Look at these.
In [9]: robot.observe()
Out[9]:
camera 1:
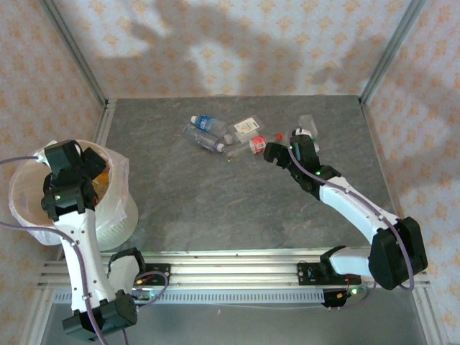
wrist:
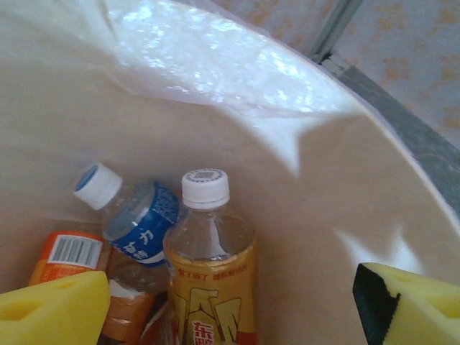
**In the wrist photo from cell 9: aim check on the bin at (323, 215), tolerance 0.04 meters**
No.

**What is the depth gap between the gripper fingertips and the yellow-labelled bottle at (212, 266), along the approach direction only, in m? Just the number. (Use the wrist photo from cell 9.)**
0.055

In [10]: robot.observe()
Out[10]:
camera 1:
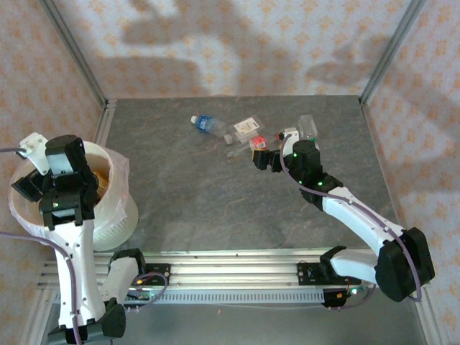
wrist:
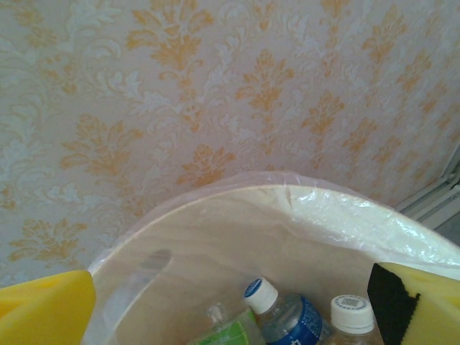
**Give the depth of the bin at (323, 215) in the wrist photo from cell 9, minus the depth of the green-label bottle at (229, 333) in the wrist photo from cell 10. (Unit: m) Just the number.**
-0.095

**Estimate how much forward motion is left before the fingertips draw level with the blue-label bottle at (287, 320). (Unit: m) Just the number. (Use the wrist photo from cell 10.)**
0.114

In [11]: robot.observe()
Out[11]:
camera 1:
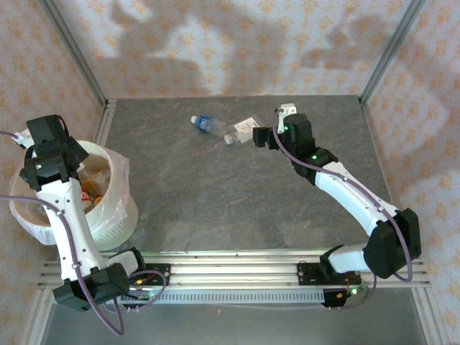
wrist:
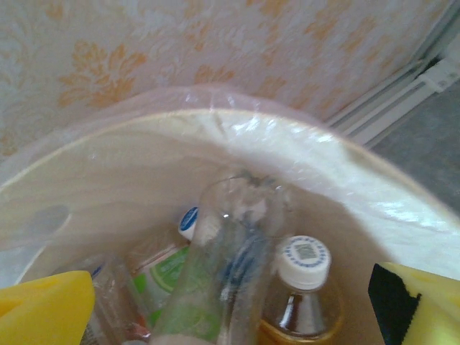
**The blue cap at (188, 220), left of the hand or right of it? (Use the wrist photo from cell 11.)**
left

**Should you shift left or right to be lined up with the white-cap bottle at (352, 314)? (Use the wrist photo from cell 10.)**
right

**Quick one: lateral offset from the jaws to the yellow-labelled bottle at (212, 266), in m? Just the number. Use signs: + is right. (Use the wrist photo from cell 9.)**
-0.010

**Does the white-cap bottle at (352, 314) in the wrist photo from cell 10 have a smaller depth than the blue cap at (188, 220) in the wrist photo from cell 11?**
Yes.

